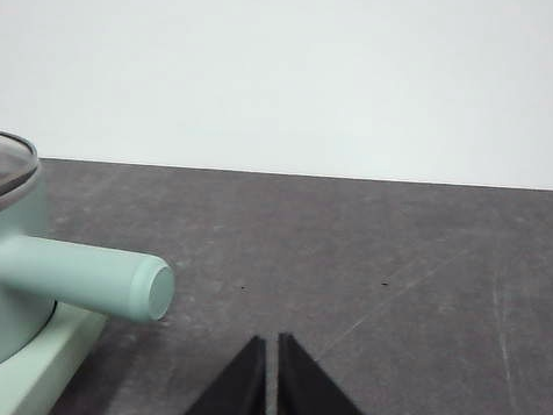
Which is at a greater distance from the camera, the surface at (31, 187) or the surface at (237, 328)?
surface at (237, 328)

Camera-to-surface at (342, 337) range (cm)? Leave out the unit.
38.7

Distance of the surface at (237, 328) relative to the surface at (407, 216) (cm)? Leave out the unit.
29.4

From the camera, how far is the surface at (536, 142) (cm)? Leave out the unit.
69.2

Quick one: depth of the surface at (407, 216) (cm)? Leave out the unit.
61.0

